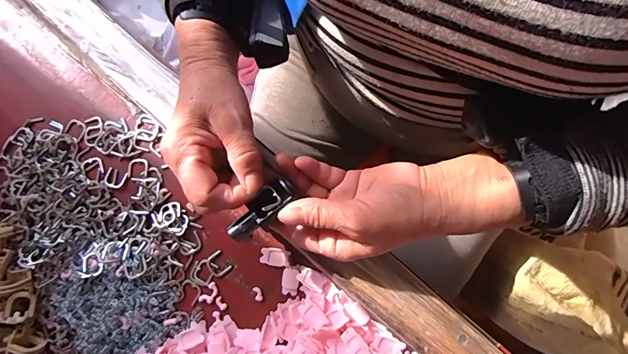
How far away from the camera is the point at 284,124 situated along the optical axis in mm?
394

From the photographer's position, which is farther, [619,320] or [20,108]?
[619,320]

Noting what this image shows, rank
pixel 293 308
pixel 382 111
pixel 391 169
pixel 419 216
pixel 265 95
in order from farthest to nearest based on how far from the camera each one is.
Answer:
pixel 265 95 > pixel 382 111 > pixel 293 308 > pixel 391 169 > pixel 419 216

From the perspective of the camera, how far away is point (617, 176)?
0.201 m

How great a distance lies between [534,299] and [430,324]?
9.32 inches

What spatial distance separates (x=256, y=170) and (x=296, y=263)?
0.324 ft

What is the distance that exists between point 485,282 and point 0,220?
1.793ft

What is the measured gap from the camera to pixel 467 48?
0.558 ft

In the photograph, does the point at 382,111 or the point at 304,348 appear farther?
the point at 382,111

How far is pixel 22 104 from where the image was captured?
33.1 centimetres

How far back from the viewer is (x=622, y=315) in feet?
1.518

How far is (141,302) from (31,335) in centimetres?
10.2

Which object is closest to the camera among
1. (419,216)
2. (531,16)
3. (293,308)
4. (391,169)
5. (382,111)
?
(531,16)

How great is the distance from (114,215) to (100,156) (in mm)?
57

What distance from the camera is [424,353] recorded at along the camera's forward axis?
266 millimetres

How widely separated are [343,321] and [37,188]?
288mm

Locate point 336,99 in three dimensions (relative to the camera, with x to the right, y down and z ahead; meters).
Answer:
(0.022, -0.076, 0.351)

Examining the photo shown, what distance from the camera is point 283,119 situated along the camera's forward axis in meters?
0.394

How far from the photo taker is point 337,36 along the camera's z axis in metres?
0.267

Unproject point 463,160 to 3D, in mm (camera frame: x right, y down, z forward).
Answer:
(104, -11, 247)

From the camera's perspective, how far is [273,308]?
0.956 feet

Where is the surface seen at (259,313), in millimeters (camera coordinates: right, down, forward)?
(-45, 112, 292)

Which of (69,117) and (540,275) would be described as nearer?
(69,117)
